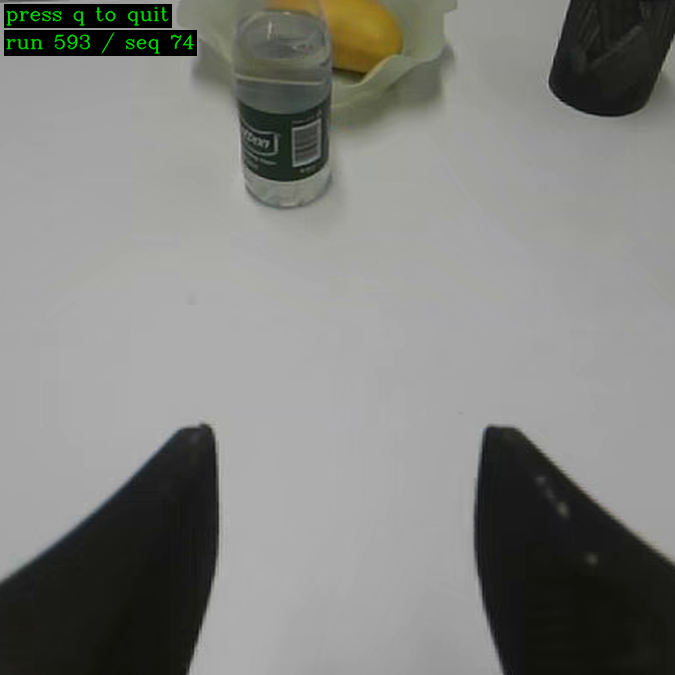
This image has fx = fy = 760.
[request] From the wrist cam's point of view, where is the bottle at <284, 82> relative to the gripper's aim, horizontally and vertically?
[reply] Left by 31mm, up by 24mm.
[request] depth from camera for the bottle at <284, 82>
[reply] 437mm.
